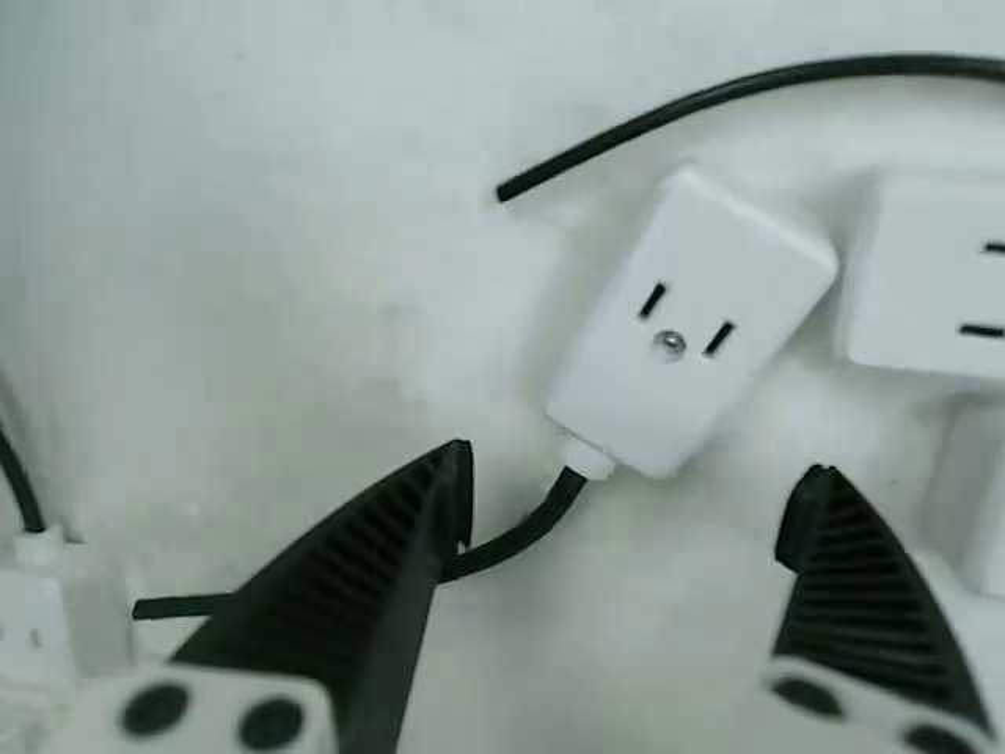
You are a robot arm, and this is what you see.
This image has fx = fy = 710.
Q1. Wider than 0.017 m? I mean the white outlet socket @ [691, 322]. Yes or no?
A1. Yes

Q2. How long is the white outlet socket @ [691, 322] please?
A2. Estimated 0.054 m.

